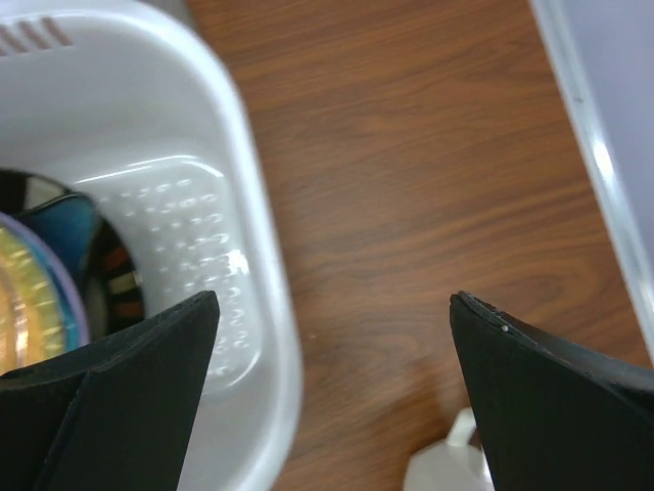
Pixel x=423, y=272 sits 13.7 in from the camera.
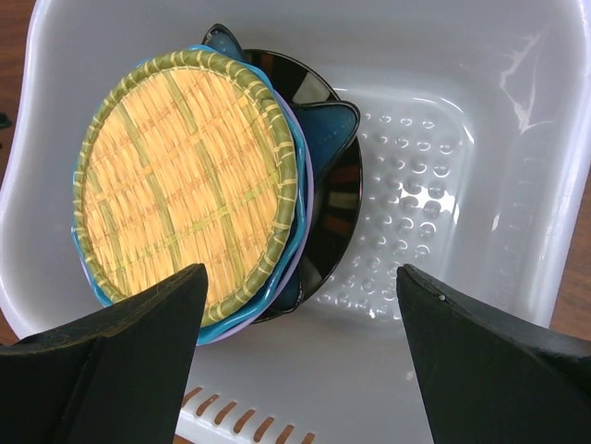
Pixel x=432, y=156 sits 11.6 in from the camera.
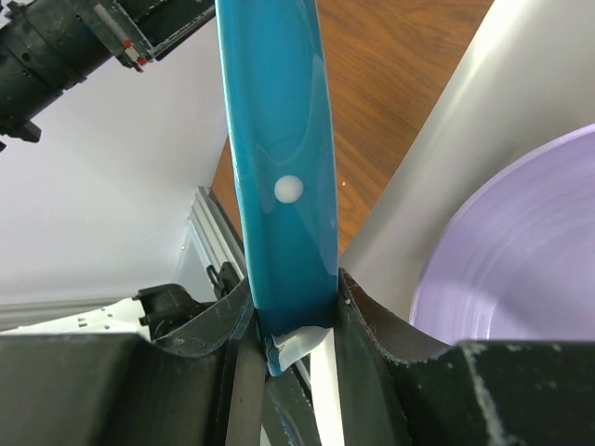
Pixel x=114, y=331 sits 16.5 in from the camera.
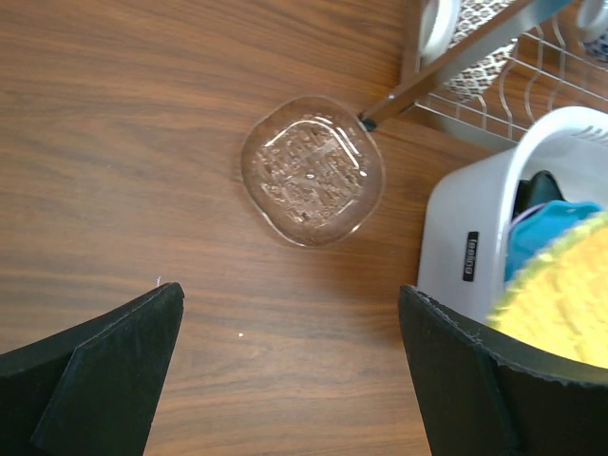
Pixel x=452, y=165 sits 17.8 in from the camera.
